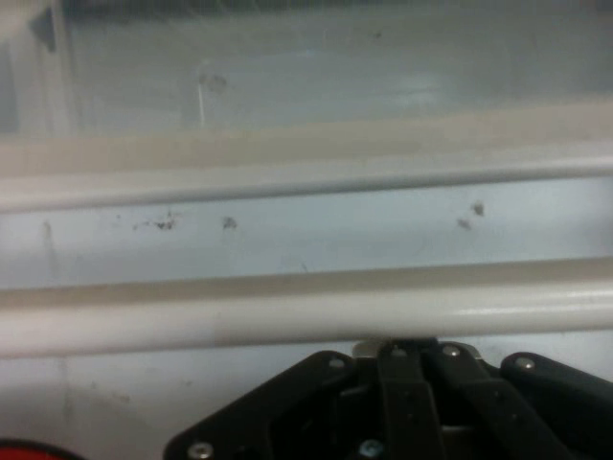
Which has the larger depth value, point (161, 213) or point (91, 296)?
point (161, 213)

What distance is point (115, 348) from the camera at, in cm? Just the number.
17.2

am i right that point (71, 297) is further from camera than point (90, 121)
No

